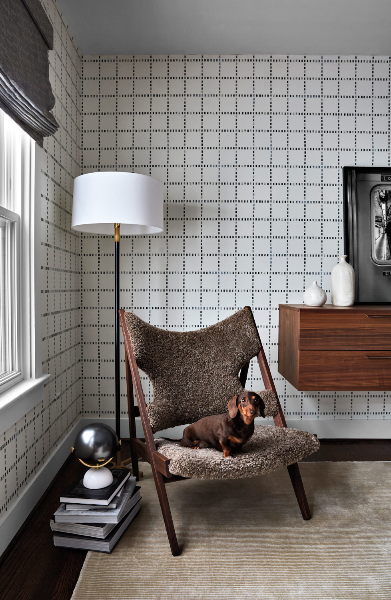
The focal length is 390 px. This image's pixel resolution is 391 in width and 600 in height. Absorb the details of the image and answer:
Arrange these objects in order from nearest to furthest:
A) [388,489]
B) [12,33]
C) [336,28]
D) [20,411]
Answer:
1. [12,33]
2. [20,411]
3. [388,489]
4. [336,28]

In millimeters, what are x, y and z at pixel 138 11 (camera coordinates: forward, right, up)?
(2115, -308, 1574)

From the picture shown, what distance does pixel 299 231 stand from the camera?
259 centimetres

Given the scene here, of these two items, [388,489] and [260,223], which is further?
[260,223]

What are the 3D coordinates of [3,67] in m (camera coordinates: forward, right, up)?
(1.23, -0.61, 0.73)

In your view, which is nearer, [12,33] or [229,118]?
[12,33]

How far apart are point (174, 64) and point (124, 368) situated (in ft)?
6.64

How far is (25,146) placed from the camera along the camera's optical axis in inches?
65.8

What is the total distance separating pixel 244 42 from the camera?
2.41m

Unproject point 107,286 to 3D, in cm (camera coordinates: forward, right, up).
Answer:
(257, -58, 9)

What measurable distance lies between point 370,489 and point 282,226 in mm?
1597

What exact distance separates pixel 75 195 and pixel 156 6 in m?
1.14

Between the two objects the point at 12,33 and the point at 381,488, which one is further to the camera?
the point at 381,488

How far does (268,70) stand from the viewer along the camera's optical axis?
2557mm

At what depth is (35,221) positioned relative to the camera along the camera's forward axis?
1.73 meters

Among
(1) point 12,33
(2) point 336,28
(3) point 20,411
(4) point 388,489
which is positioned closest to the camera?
(1) point 12,33

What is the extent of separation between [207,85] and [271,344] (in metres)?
1.76

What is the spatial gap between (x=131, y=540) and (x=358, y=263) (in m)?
2.03

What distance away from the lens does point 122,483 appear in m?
1.59

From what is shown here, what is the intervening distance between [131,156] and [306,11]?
1.28 metres

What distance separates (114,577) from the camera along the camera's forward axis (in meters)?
1.31

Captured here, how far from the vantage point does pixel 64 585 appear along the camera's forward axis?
1.28 metres

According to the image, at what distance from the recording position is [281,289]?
2590 millimetres
